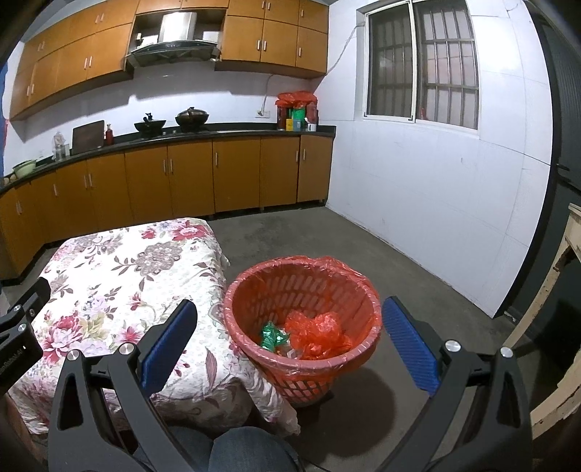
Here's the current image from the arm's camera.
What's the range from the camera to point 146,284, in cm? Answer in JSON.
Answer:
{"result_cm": 38.0}
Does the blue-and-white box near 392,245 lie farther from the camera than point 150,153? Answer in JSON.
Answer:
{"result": null}
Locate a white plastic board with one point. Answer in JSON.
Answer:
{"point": null}
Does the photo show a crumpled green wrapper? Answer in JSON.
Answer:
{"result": true}
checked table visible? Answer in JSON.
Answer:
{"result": false}
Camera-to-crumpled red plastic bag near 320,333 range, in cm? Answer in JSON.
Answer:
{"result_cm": 40.1}
